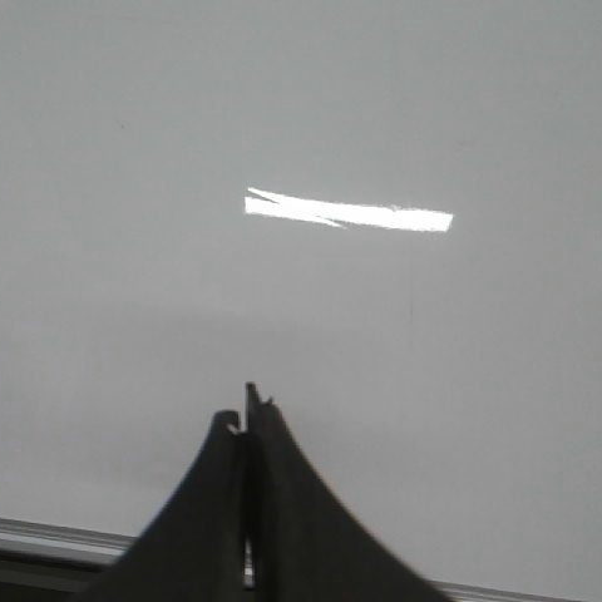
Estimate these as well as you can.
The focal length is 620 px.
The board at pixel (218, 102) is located 271 millimetres from the end effector's fingertips.
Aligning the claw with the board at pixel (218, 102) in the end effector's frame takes 16 millimetres left and 46 millimetres up.
